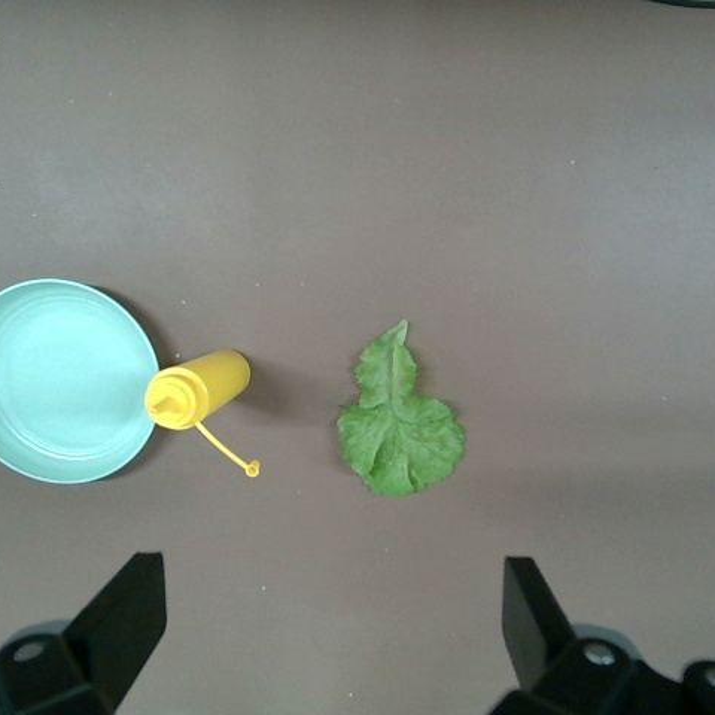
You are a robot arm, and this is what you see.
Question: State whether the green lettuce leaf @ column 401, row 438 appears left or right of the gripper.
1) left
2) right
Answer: 2) right

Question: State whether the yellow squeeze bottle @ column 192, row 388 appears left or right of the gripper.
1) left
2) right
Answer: 1) left

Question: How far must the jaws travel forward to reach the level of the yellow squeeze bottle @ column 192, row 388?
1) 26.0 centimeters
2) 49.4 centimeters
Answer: 1) 26.0 centimeters

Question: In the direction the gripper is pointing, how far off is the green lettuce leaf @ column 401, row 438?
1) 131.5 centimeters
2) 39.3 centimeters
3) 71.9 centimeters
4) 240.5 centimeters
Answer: 2) 39.3 centimeters

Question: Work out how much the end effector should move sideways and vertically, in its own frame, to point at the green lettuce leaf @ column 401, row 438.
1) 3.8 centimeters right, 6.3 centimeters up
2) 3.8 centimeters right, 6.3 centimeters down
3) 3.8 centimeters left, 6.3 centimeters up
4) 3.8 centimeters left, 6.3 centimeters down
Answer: 2) 3.8 centimeters right, 6.3 centimeters down

